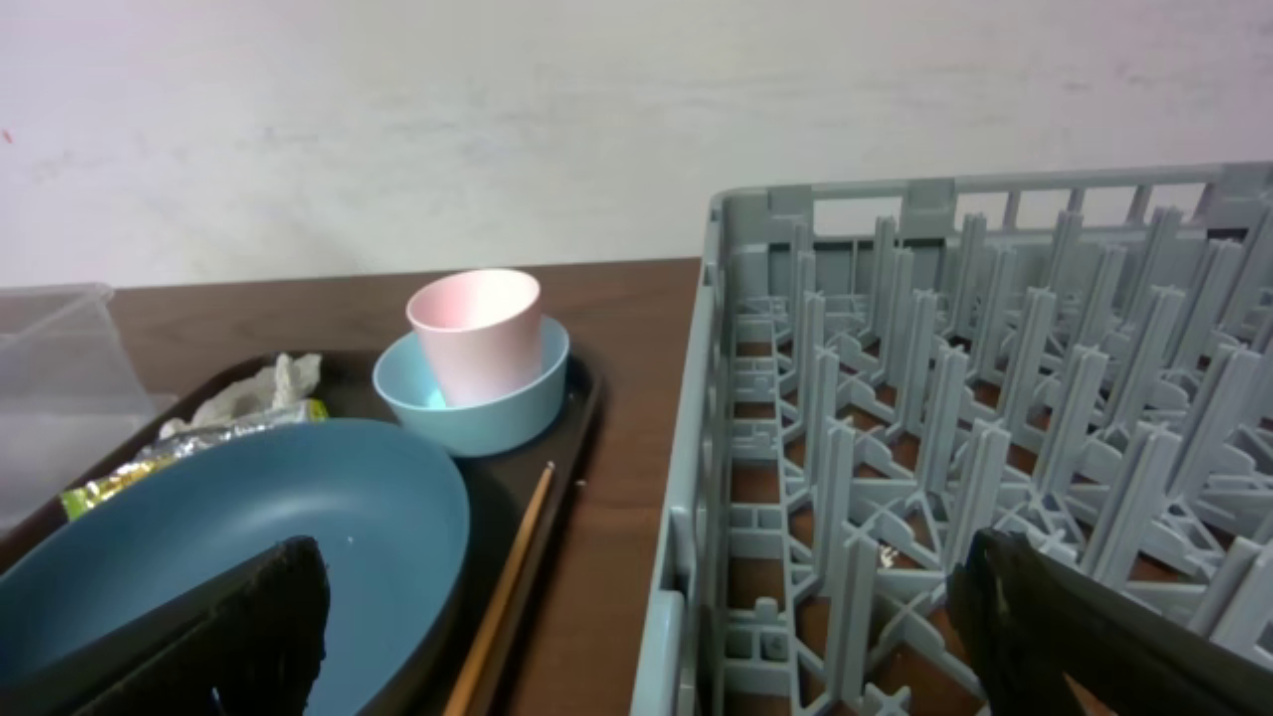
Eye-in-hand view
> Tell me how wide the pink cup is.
around 6.7 centimetres
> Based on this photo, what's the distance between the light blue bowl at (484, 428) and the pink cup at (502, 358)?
around 4.1 centimetres
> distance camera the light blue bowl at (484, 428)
around 36.0 centimetres
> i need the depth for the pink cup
around 35.5 centimetres
